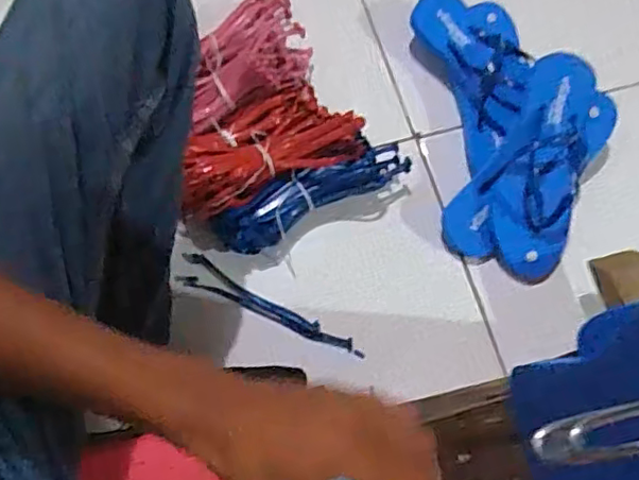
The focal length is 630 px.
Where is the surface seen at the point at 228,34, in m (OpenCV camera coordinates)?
(-0.107, -0.242, 0.746)

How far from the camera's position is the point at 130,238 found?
1.513 ft

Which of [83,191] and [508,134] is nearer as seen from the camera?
[83,191]

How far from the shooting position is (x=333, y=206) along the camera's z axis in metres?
0.723

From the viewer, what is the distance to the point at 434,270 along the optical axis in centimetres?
71.4

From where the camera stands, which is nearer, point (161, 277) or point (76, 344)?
point (76, 344)

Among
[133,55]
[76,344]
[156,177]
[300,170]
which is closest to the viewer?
[76,344]

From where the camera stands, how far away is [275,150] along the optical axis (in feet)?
2.238

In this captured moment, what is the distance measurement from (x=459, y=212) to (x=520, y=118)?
12.9 cm

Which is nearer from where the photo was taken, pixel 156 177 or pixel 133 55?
pixel 133 55

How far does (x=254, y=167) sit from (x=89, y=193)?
0.252 meters

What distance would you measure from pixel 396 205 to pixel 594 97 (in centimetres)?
25.1

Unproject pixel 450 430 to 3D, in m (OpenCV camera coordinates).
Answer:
(0.106, 0.154, 0.509)

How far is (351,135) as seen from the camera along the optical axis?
2.231ft

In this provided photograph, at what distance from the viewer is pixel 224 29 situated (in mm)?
745

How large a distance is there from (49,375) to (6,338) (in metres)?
0.030

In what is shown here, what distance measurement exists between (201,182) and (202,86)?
127mm

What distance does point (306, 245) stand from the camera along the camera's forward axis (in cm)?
70.9

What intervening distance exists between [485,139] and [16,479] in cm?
58.4

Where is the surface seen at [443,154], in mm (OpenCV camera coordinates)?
(150, -104, 769)

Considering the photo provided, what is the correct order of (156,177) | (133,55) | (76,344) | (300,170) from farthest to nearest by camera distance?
(300,170) → (156,177) → (133,55) → (76,344)

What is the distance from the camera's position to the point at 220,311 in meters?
0.692

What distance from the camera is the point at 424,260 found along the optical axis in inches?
28.25
